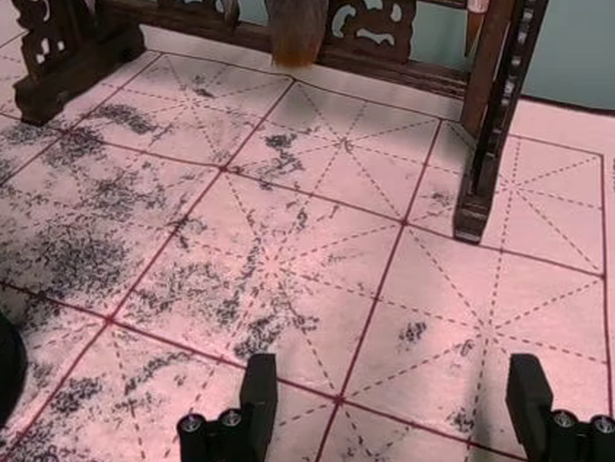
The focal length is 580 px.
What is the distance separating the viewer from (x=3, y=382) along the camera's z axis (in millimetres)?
214

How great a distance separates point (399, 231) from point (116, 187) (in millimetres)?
144

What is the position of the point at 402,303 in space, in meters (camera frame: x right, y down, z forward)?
(0.041, 0.031, 0.249)

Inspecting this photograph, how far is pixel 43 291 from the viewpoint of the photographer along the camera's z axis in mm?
255

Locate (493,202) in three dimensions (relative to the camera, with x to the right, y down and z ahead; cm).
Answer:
(8.9, -1.3, 26.6)

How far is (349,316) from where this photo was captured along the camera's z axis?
0.803 ft

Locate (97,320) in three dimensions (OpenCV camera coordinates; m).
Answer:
(-0.084, 0.036, 0.245)

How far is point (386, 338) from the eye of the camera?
237 millimetres

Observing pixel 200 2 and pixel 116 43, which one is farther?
pixel 116 43

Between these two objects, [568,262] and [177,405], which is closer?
[177,405]

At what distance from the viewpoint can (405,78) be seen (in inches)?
11.01

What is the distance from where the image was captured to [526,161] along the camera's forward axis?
318 mm

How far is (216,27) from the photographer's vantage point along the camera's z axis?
306 mm

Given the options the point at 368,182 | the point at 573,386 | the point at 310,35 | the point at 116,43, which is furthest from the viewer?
the point at 116,43

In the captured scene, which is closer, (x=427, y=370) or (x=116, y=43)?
(x=427, y=370)

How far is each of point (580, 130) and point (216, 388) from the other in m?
0.263

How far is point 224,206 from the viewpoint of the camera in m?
0.290

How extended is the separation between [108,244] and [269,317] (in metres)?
0.085

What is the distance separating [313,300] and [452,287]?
0.205 ft

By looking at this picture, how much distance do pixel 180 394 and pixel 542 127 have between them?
0.258 m

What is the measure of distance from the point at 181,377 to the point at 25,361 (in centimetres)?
5.9

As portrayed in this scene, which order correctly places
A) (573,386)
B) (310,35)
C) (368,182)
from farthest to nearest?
1. (368,182)
2. (310,35)
3. (573,386)

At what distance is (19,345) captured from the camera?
0.232 meters
